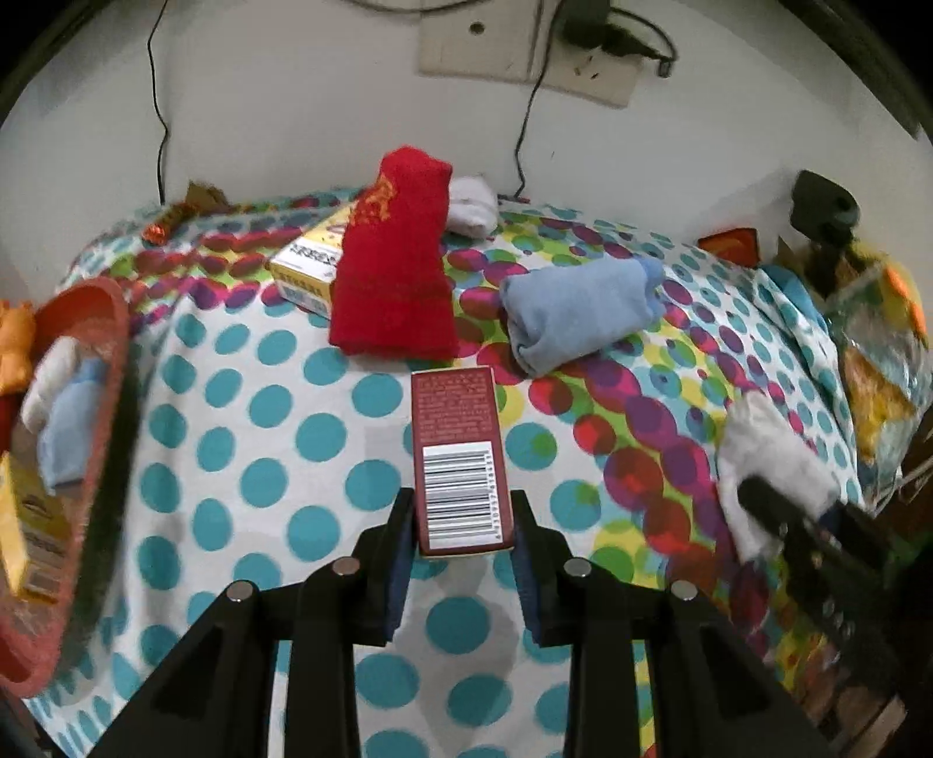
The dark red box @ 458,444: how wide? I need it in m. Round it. 0.03 m.
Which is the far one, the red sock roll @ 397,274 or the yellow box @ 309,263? The yellow box.
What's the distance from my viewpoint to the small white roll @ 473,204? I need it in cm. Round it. 22 cm.
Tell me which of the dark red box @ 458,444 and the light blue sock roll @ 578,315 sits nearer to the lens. The dark red box.
